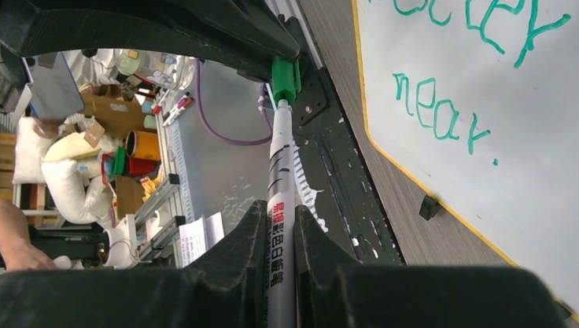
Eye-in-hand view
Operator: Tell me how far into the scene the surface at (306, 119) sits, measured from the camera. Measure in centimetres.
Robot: 55.9 cm, roughly.
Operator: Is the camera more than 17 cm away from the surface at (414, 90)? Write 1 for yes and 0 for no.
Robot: 1
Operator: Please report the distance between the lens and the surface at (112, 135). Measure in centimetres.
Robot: Looks like 296.7 cm.
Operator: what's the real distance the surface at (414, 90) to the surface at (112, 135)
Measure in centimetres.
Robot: 313.9 cm
